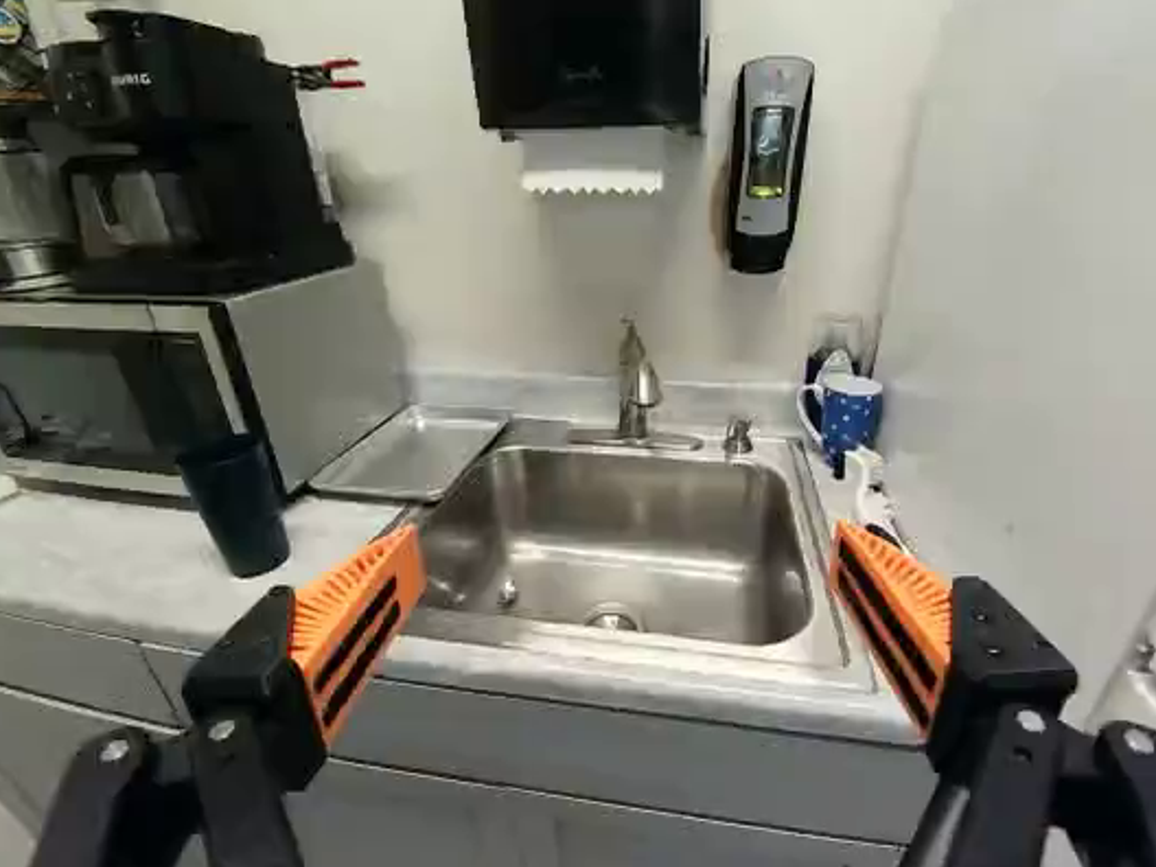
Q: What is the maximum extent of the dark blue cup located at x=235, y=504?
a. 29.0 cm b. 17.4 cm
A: b. 17.4 cm
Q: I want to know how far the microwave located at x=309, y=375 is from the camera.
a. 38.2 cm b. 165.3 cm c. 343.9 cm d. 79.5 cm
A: d. 79.5 cm
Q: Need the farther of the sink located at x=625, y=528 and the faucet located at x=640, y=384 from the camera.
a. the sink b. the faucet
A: a. the sink
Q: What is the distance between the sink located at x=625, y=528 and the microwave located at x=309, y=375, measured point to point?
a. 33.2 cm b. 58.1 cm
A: b. 58.1 cm
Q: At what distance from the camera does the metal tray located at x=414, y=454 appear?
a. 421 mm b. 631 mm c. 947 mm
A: c. 947 mm
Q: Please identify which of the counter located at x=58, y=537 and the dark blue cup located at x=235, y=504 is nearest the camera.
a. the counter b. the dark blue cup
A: b. the dark blue cup
